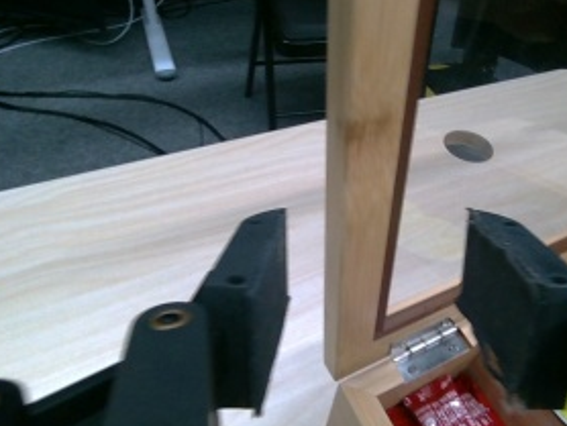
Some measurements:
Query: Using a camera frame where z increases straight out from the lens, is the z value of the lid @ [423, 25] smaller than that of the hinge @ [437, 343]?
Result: Yes.
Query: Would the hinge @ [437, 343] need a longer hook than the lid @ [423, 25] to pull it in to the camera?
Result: Yes.
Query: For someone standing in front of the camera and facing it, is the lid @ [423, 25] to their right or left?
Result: Left.
